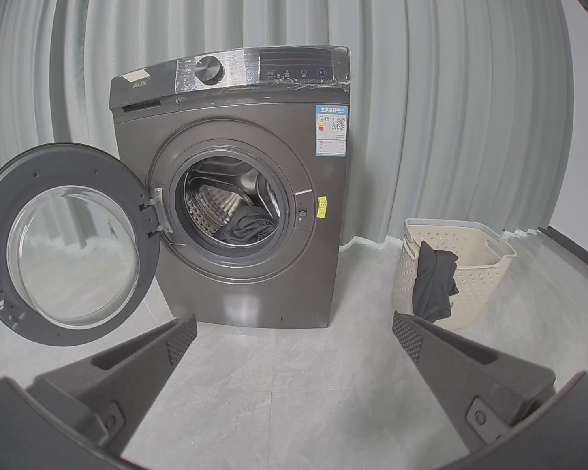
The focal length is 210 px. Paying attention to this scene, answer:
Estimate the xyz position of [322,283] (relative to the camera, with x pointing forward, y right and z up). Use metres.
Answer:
(0.627, 0.086, -0.148)

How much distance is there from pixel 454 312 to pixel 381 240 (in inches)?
25.56

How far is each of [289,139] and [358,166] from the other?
698mm

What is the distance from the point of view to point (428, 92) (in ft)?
2.596

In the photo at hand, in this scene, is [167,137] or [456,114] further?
[456,114]

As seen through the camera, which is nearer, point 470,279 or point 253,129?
point 253,129

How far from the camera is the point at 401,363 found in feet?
1.992

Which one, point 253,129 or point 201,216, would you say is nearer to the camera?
point 253,129

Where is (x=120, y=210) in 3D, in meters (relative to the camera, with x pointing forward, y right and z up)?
(0.401, -0.408, 0.048)

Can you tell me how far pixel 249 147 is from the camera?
44.4 cm

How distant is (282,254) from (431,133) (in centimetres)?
101.4

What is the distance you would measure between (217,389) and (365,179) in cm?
115.4

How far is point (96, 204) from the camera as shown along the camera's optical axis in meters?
0.344

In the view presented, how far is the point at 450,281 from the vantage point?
1.689 feet

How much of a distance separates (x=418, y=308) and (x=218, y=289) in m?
0.624

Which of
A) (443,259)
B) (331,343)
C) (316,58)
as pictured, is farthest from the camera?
(331,343)

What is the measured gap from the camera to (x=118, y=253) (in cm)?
41.3

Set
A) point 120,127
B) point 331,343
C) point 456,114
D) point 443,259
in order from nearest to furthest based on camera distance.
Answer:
point 120,127 < point 443,259 < point 331,343 < point 456,114

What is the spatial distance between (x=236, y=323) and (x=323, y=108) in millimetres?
734

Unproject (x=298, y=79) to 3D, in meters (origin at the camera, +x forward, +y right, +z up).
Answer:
(0.352, 0.011, 0.310)

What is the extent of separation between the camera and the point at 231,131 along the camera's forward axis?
42.4cm

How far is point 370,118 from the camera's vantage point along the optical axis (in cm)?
94.7

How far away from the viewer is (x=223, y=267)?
0.606 m
